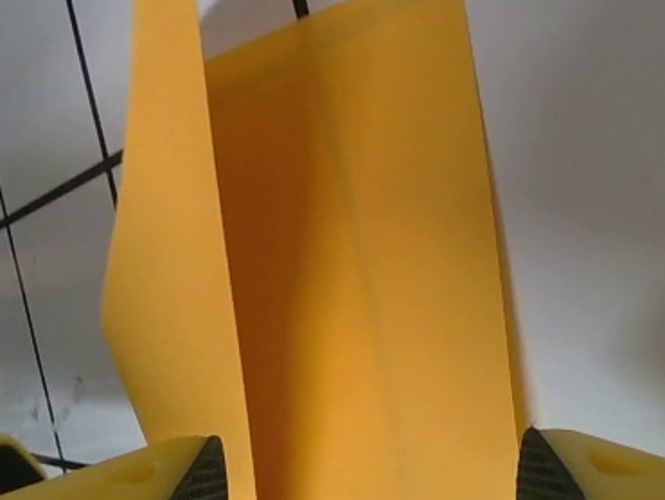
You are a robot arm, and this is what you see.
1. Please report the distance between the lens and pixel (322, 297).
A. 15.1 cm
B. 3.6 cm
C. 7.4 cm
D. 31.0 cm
A. 15.1 cm
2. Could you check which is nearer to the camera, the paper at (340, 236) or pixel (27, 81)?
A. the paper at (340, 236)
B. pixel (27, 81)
A. the paper at (340, 236)
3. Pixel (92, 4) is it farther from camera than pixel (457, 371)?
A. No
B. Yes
B. Yes
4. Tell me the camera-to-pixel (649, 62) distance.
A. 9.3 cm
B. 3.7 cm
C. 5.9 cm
A. 9.3 cm
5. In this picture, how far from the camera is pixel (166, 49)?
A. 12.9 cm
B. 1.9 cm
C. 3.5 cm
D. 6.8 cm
A. 12.9 cm
